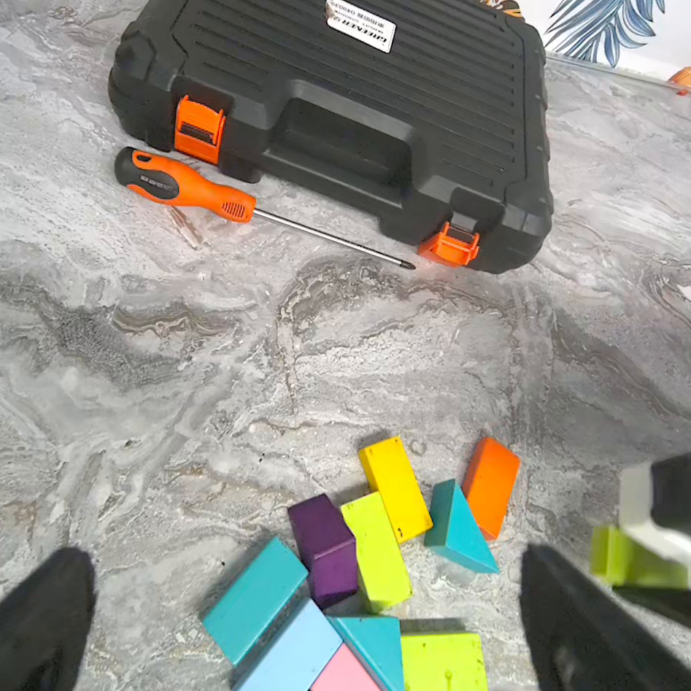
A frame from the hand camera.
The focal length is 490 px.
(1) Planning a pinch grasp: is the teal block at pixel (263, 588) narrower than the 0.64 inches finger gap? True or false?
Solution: false
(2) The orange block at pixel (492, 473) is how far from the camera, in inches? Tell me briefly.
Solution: Maybe 14.1 inches.
